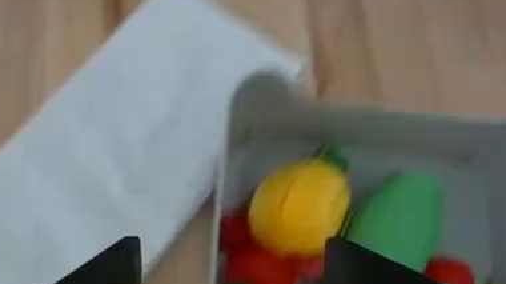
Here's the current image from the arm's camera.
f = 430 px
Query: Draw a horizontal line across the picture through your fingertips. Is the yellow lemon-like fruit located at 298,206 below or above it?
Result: above
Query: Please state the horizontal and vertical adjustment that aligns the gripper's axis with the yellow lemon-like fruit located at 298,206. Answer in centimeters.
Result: 4.3cm to the right and 3.0cm down
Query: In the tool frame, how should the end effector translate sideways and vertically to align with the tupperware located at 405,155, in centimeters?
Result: 12.7cm to the right and 2.2cm down
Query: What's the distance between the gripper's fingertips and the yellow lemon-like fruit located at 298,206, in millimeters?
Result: 120mm
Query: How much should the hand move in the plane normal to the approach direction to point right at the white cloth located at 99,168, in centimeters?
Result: 6.9cm to the left and 2.5cm down
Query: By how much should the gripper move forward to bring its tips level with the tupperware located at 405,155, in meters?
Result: 0.173m
